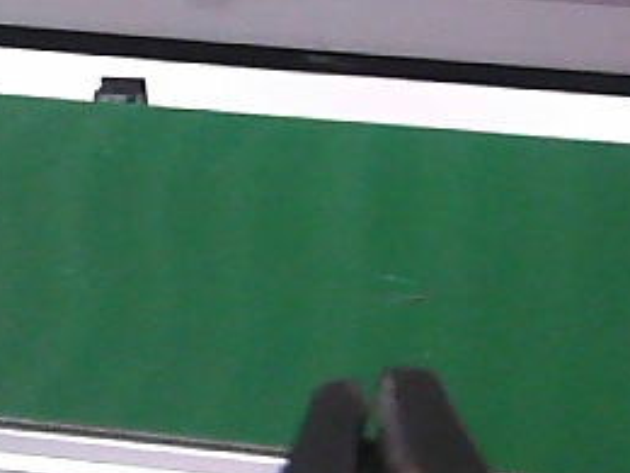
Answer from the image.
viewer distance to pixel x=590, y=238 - 0.329m
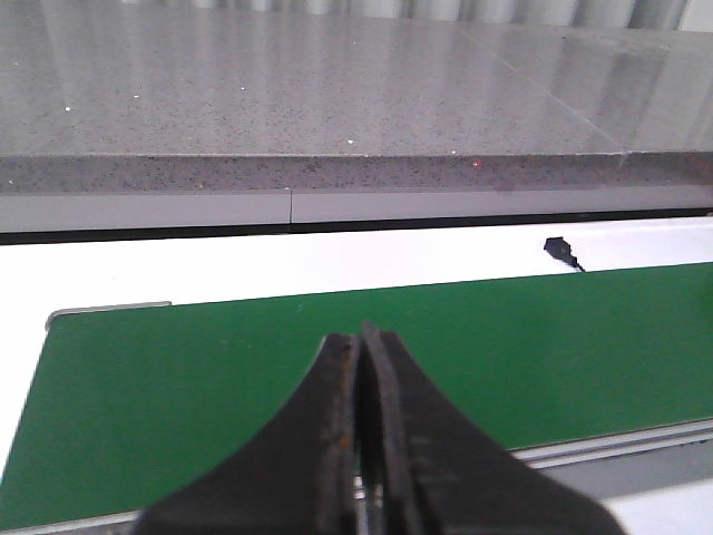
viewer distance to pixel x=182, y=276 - 0.528m
